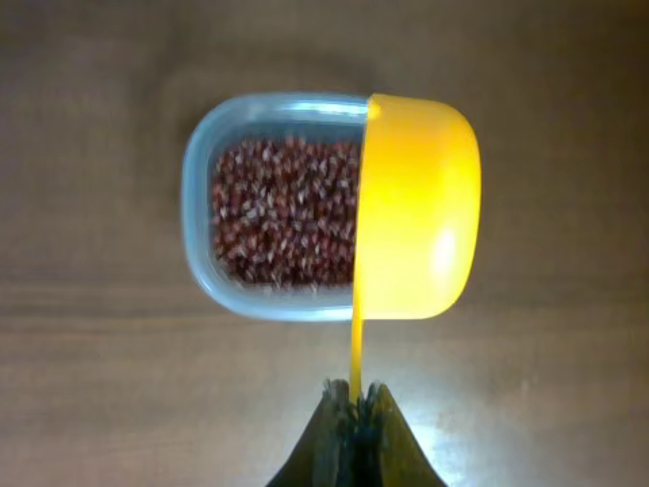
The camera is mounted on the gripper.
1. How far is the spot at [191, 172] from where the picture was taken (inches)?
8.9in
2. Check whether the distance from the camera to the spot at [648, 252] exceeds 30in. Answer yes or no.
no
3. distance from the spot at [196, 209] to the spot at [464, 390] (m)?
0.246m
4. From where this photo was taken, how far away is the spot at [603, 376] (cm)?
37.1cm
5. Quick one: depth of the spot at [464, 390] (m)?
0.338m
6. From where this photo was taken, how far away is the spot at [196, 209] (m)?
0.227m
